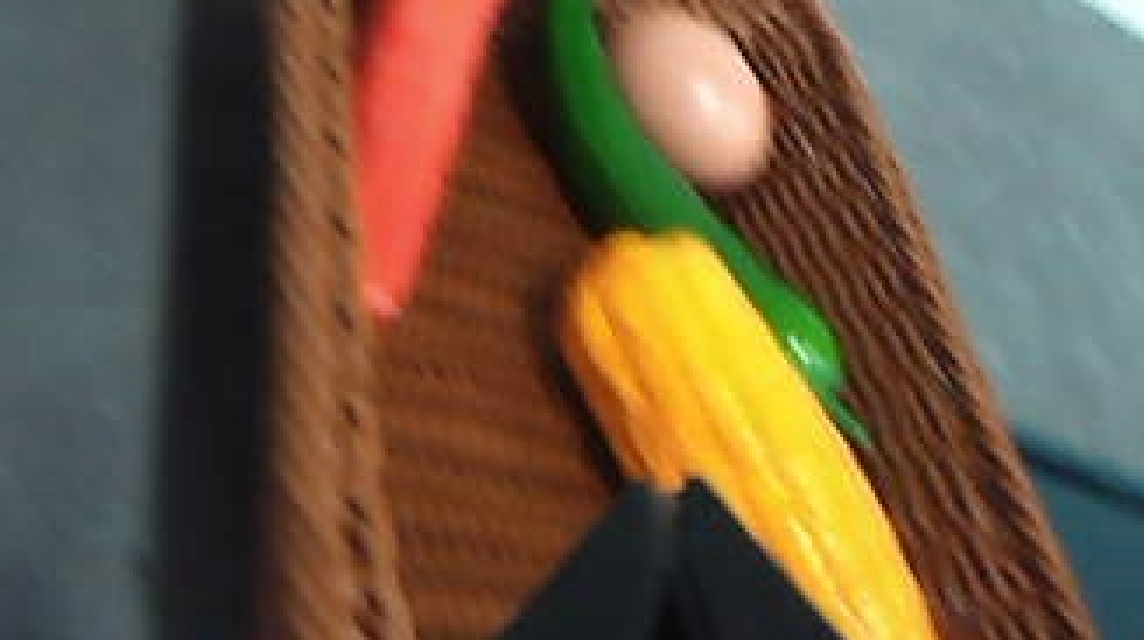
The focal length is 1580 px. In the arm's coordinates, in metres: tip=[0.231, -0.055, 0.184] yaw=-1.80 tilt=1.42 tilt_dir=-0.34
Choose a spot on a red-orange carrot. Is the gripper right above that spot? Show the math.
Red-orange carrot: pixel (439, 50)
Where the gripper would land: below the image
Offset right in the image ≈ 0.006 m
Offset up in the image ≈ 0.245 m
Image right, in the arm's axes = (cos(yaw), sin(yaw)) = (cos(-1.80), sin(-1.80)) = (-0.227, -0.974)
Image up, in the arm's axes = (-sin(yaw), cos(yaw)) = (0.974, -0.227)
Move = offset right × image right + offset up × image up = 0.006 × (-0.227, -0.974) + 0.245 × (0.974, -0.227) = (0.237, -0.061) m
Target = tip + move = (0.231, -0.055) + (0.237, -0.061) = (0.468, -0.116) m
Length of the move = √(0.237² + (-0.061)²) = 0.245 m
Lined up (within 0.02 m)? 0.245 ≥ 0.02, so no
